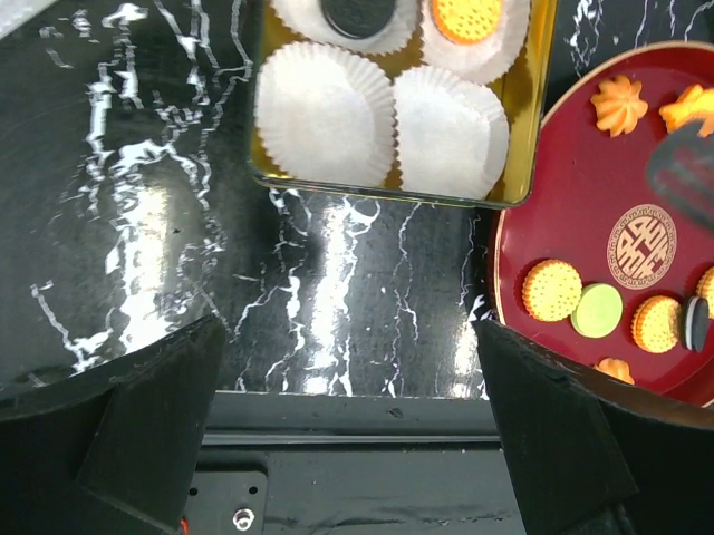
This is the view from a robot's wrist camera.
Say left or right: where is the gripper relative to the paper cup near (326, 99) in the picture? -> Right.
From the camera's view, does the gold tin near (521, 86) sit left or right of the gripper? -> Right.
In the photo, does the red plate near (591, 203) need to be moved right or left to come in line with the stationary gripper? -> Left.
